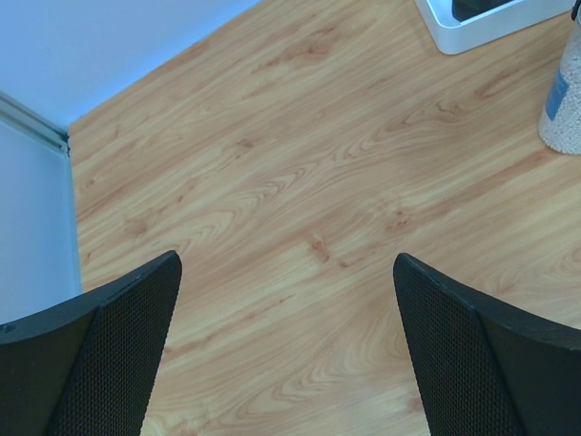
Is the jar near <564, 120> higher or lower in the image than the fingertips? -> Higher
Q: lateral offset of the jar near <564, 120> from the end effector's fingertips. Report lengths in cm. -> 23.4 right
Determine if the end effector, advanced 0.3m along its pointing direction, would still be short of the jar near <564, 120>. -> No
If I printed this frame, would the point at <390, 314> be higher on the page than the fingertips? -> No
